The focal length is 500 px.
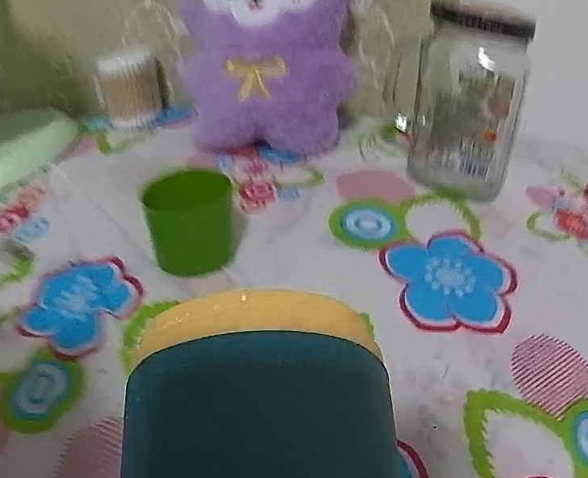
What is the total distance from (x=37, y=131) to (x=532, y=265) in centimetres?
44.6

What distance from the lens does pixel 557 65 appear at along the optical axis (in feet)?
1.36

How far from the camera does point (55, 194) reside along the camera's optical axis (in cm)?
37.5

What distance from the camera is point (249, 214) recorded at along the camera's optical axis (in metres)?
0.34

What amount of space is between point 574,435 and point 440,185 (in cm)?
20.7

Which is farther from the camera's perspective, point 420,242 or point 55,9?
point 55,9

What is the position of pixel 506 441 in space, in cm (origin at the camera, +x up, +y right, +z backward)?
(-8.6, 9.9, -19.6)

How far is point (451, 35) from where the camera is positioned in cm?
30.2

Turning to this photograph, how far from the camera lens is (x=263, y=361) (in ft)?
0.31

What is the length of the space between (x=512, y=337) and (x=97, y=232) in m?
0.27

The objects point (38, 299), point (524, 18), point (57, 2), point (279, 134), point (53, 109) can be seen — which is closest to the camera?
point (38, 299)

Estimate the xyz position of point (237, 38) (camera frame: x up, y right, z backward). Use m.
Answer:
(0.157, -0.040, -0.359)

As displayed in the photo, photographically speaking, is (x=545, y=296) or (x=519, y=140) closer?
(x=545, y=296)

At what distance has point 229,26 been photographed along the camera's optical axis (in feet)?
1.18

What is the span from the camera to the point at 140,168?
396 mm

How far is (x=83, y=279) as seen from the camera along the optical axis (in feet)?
0.94

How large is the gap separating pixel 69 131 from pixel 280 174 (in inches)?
9.19
